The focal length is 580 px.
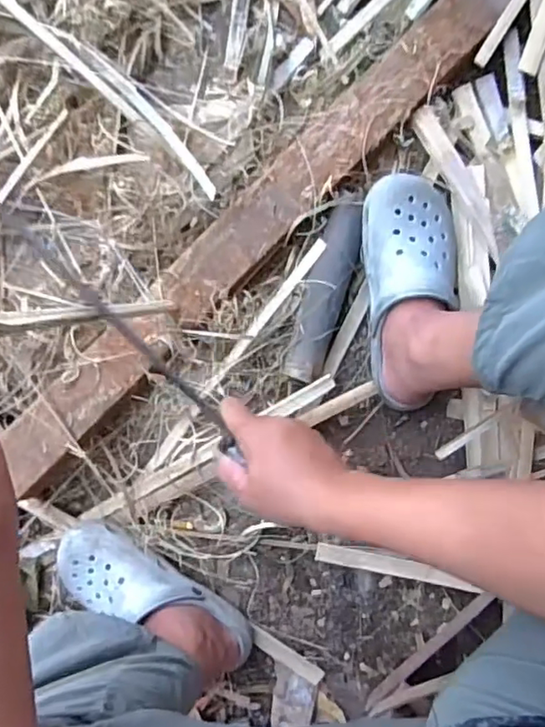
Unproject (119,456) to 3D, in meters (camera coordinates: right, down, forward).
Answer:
(-0.191, 0.122, 0.754)

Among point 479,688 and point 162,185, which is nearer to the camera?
point 479,688

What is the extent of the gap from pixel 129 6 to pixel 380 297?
1.461ft

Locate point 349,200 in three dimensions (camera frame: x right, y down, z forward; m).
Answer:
(0.096, -0.190, 0.718)

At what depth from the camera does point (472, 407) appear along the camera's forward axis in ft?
2.356

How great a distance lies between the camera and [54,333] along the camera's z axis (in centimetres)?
72.4

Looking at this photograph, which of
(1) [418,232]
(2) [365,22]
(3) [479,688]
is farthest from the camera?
(2) [365,22]

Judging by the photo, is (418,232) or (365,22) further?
(365,22)

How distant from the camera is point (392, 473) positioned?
29.04 inches

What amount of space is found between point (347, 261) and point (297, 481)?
352mm

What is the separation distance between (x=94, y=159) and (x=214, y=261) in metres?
0.169

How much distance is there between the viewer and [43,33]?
2.357 feet

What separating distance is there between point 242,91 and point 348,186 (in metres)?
0.164

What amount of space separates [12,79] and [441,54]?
0.481 m

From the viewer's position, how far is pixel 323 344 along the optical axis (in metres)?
0.722

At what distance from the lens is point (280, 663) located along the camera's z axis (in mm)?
748

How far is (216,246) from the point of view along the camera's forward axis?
2.361 feet

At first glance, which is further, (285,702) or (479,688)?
(285,702)

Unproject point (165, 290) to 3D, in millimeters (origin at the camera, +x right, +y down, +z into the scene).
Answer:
(-120, -80, 711)

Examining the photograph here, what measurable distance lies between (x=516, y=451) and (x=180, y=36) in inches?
25.42

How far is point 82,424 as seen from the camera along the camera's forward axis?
707 mm

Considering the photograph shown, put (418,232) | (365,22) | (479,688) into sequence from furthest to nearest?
1. (365,22)
2. (418,232)
3. (479,688)

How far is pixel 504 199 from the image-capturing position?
673 millimetres
